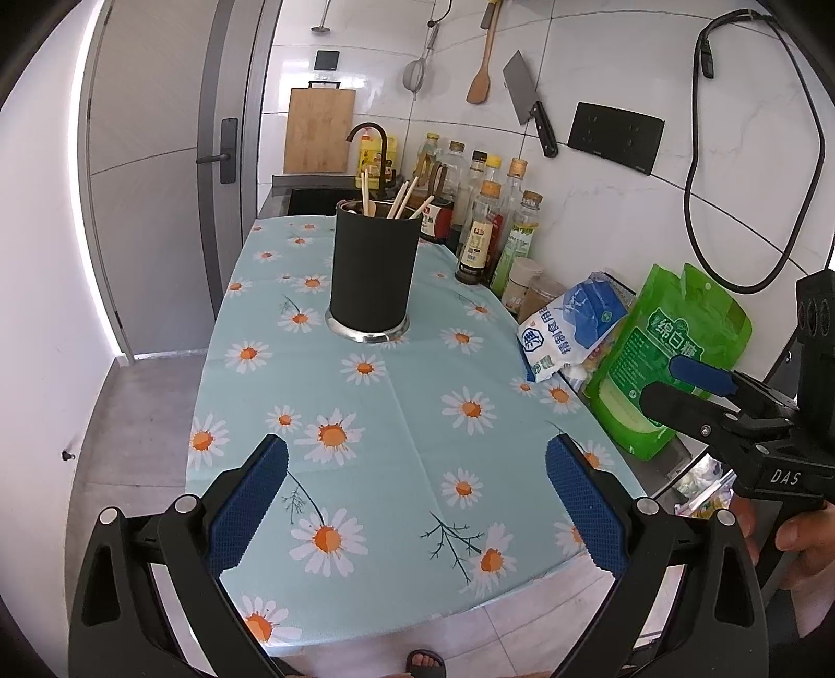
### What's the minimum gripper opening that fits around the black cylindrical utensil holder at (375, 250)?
9.9 centimeters

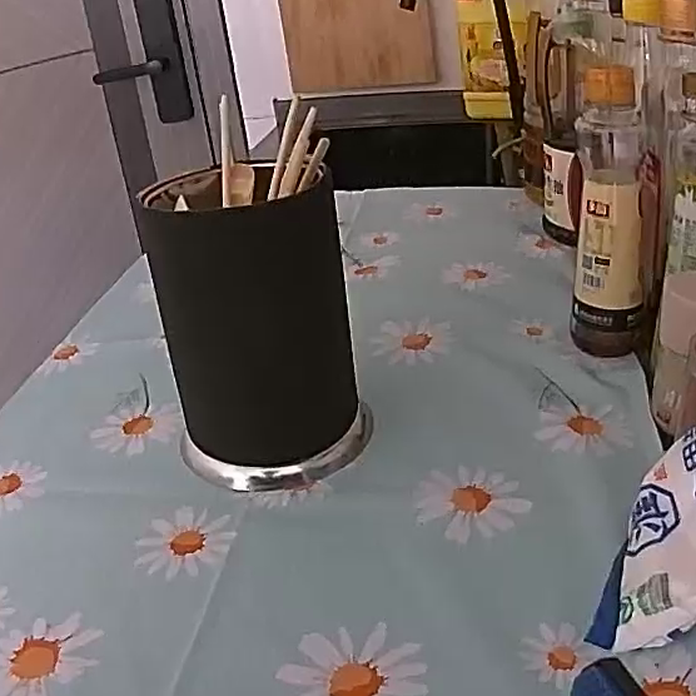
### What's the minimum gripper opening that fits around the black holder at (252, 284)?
10.1 centimeters

